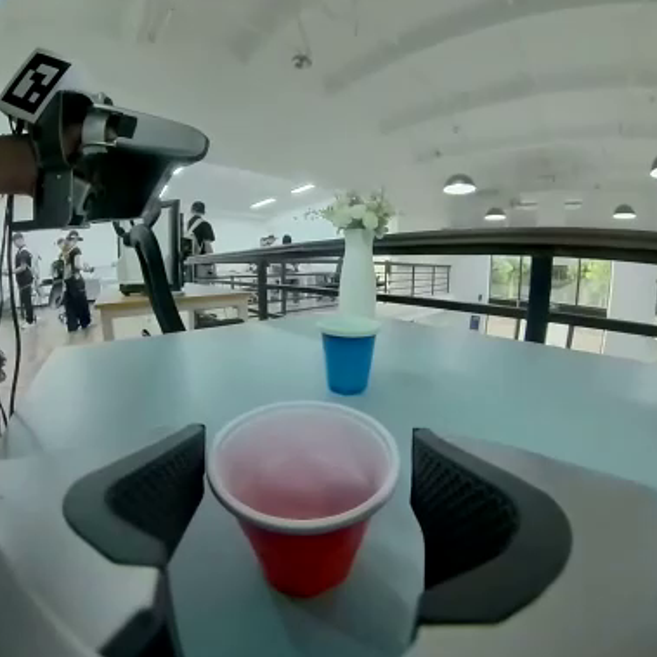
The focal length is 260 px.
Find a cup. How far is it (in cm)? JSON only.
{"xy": [349, 337], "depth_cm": 27.9}
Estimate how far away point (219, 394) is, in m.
0.31
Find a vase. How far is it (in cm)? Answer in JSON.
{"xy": [357, 274], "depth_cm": 62.4}
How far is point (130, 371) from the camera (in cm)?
36.1
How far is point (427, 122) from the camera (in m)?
3.85
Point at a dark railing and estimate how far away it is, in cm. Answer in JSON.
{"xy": [526, 241], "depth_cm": 58.1}
